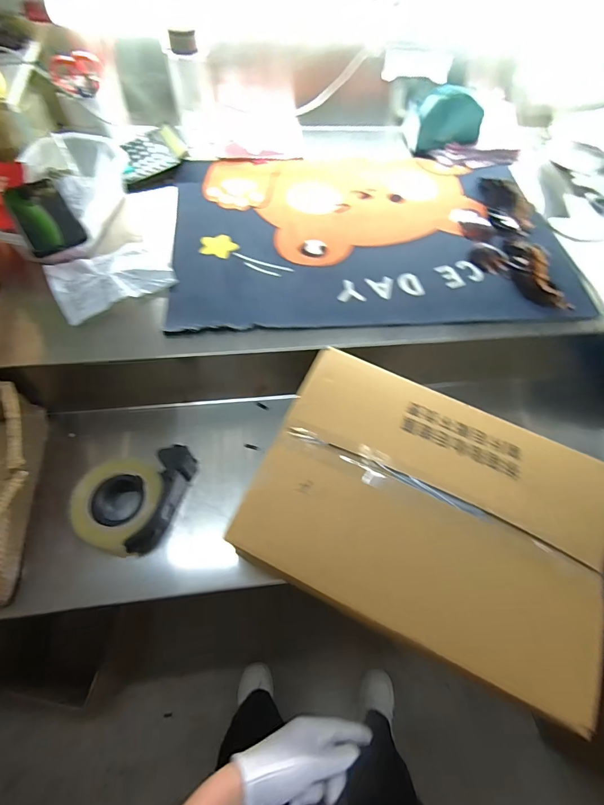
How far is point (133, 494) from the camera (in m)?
0.525
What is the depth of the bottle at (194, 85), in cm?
70.6
